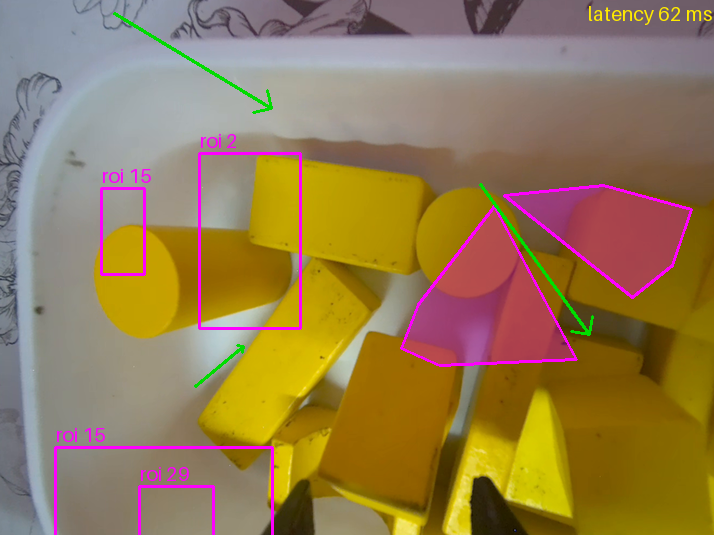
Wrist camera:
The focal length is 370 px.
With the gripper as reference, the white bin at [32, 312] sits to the left.
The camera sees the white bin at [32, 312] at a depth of 10.9 cm.
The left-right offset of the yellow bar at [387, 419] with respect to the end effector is 0.2 cm left.
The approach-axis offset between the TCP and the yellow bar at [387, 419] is 1.2 cm.
